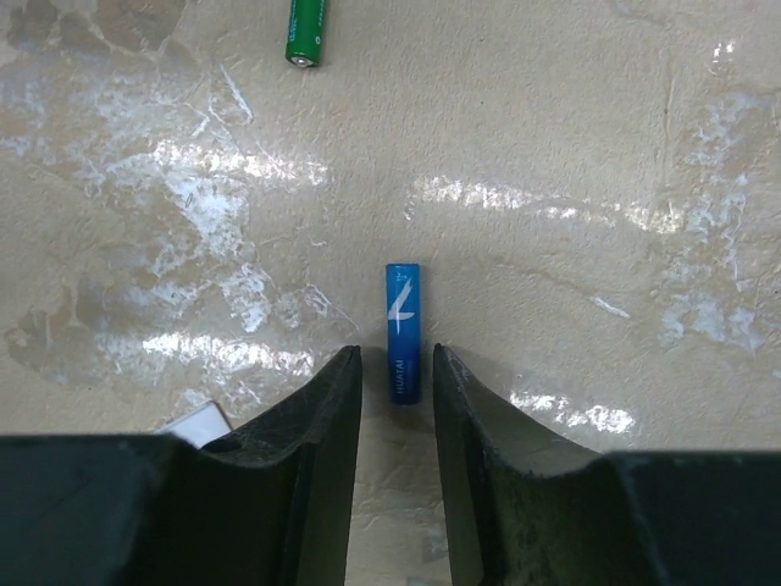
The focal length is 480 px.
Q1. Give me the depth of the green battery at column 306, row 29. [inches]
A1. ~5.4in.

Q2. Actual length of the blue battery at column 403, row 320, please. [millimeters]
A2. ~43mm.

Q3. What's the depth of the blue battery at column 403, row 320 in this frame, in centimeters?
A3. ~14.4cm.

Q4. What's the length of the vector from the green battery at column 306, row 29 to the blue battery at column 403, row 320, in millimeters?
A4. ~89mm.

